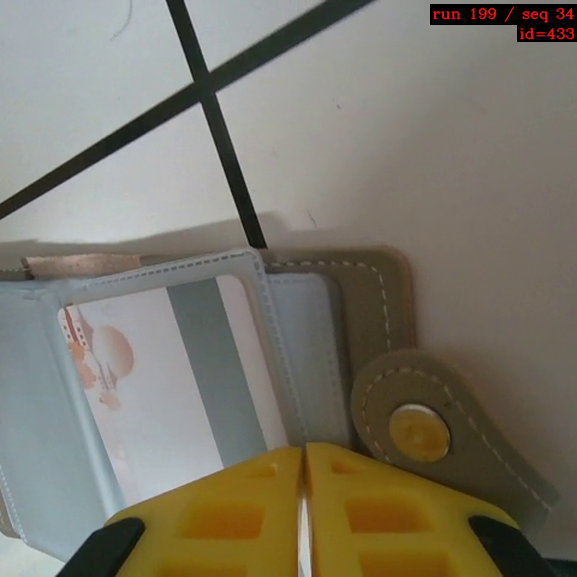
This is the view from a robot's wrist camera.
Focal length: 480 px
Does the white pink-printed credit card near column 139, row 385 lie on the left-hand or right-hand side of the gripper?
Left.
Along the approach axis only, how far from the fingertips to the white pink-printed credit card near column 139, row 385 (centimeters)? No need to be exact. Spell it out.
Two centimetres.
